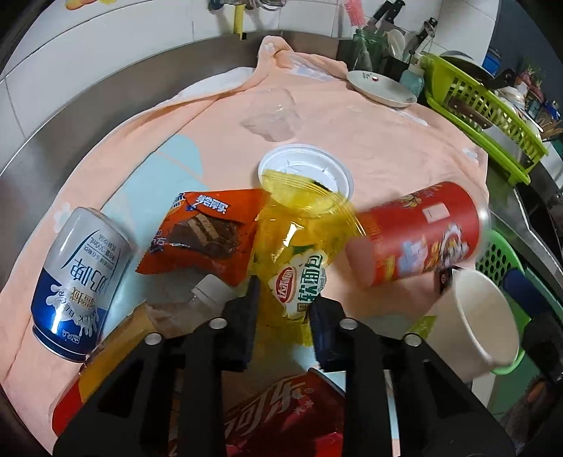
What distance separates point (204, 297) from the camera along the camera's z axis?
109 millimetres

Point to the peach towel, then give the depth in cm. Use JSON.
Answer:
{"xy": [369, 141], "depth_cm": 28.7}

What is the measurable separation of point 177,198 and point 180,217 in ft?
0.075

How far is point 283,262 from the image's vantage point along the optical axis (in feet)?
0.366

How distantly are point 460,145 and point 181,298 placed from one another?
550mm

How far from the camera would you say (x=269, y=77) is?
41.0cm

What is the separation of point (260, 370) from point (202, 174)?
19.9cm

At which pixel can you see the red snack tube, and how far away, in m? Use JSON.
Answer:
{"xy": [415, 239], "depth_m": 0.130}

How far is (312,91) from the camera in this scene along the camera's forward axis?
373 millimetres

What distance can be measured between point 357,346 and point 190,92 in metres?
0.371

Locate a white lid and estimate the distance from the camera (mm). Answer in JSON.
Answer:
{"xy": [317, 165], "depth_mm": 231}

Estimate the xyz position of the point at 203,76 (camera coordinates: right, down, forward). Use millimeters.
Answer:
(-151, -285, 316)

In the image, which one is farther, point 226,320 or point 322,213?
point 322,213

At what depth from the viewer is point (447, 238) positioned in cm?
12.8

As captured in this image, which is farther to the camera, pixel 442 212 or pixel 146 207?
pixel 146 207

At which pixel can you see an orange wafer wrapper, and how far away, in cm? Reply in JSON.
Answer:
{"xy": [201, 236], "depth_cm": 13.7}

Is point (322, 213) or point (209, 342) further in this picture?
point (322, 213)

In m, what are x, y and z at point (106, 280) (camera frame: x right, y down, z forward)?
(-0.128, 0.038, 0.115)

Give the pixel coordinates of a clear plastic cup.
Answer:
(274, 113)

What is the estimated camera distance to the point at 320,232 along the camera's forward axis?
114 mm

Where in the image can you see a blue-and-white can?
(77,278)

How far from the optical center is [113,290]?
125mm

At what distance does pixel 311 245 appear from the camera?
0.112 meters
